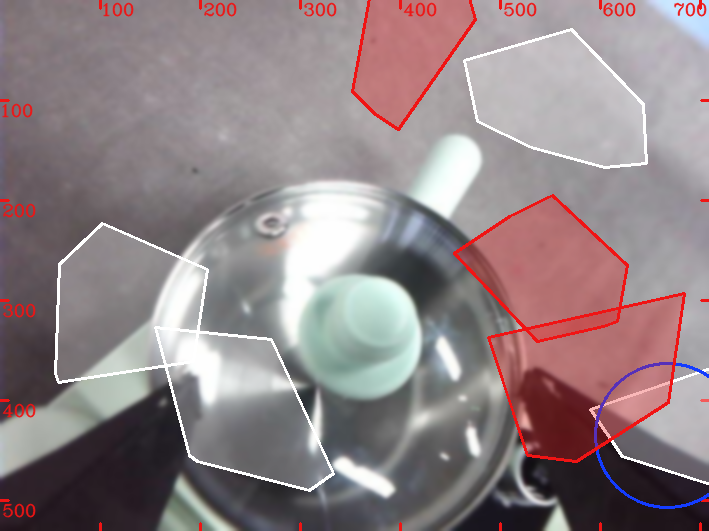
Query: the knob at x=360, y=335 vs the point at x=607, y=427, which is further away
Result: The knob at x=360, y=335.
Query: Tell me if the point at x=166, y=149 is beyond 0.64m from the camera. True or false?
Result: False.
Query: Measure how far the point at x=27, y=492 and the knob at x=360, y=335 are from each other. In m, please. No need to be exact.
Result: 0.11m.
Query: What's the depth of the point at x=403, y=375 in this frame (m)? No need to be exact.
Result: 0.19m.
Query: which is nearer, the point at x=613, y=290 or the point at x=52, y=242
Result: The point at x=52, y=242.
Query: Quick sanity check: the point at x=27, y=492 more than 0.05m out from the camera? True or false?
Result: True.
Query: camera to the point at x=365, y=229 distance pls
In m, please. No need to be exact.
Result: 0.24m.
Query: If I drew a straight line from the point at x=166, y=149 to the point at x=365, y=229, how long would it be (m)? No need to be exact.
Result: 0.23m.
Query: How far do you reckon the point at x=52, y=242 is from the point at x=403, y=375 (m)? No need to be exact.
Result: 0.27m.
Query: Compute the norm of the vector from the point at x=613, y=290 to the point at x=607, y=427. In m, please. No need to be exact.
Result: 0.39m.
